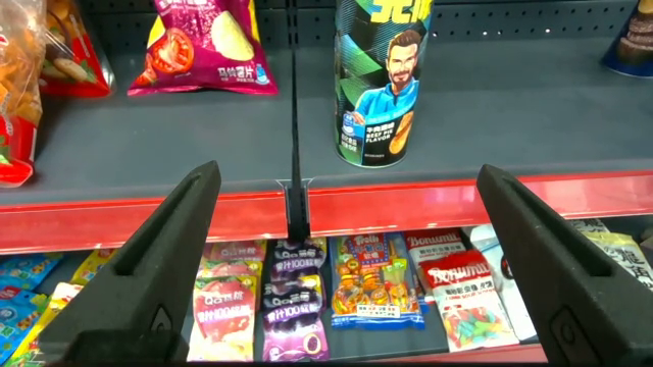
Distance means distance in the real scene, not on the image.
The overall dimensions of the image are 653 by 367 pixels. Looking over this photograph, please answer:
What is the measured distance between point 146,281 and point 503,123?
0.349 m

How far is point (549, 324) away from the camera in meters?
0.084

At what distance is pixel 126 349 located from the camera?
0.061 m

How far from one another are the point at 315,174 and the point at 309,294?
0.404 meters

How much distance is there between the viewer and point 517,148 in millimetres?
300

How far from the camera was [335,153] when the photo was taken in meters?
0.293

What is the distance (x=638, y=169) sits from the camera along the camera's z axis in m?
0.281

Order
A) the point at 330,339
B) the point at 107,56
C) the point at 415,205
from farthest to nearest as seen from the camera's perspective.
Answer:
the point at 330,339 > the point at 107,56 > the point at 415,205

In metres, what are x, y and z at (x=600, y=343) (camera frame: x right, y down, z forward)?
(0.056, 0.031, 0.066)

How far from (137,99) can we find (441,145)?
1.087ft

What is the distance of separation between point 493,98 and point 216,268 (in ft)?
1.785

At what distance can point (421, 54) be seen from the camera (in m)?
0.225

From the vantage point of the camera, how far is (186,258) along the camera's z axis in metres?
0.094

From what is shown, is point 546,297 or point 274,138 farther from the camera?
point 274,138

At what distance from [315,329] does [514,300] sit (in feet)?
1.214

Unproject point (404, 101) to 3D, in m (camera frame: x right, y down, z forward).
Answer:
(0.058, -0.064, 0.240)

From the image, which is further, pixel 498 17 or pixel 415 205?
pixel 498 17

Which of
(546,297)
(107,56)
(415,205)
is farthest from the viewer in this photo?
(107,56)

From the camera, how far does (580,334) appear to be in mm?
73

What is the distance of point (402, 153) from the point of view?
281mm

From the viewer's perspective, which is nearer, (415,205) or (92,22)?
(415,205)

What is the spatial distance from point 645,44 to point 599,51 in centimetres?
7.9

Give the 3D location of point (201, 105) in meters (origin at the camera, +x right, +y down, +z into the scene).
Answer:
(-0.133, -0.091, 0.363)
